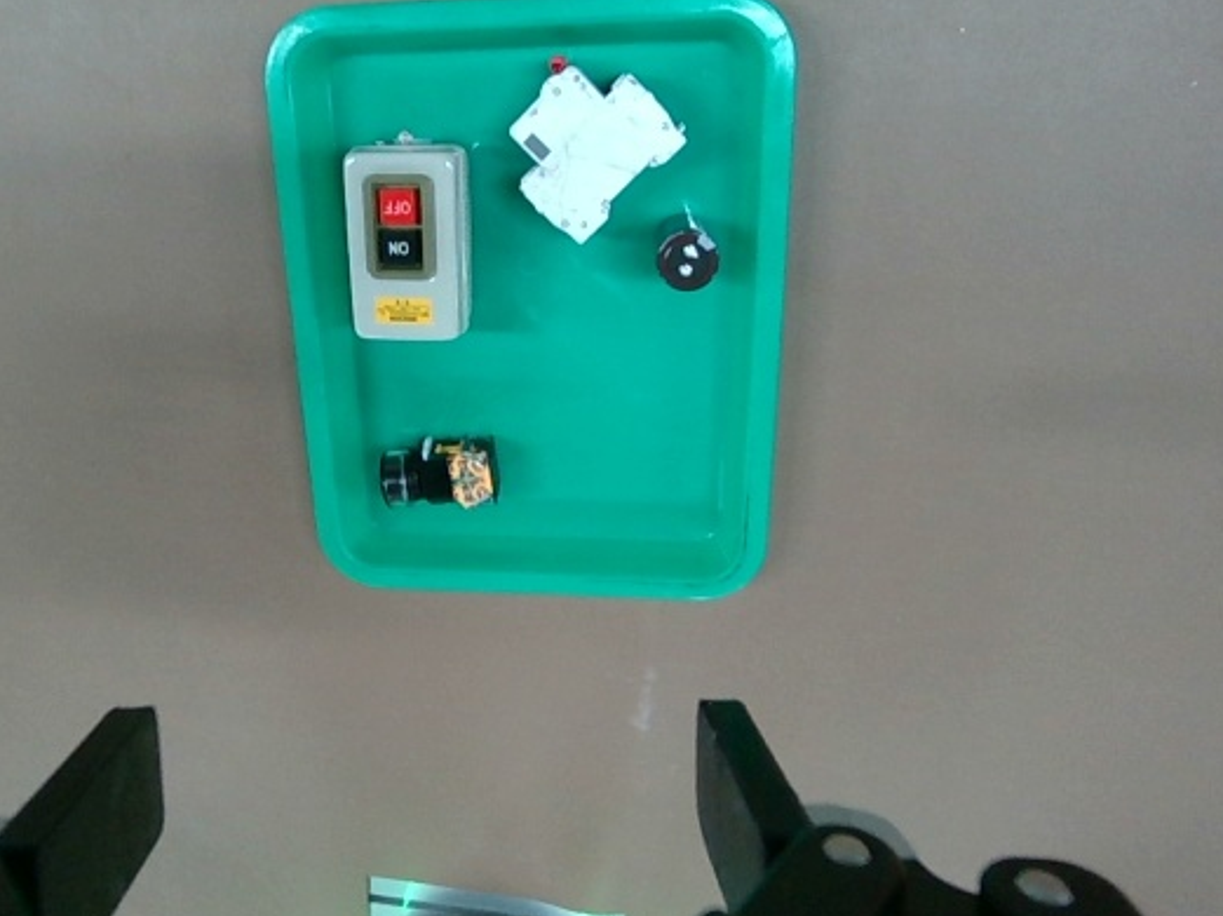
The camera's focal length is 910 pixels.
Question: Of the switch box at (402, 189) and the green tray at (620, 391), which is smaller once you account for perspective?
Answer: The switch box.

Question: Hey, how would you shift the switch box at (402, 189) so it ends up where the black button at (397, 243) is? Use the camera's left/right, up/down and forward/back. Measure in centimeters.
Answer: Left: 0.3 centimetres; down: 2.6 centimetres; forward: 0.8 centimetres.

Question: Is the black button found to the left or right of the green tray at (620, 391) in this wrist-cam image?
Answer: Left.

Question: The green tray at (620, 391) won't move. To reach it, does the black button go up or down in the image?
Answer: Down.

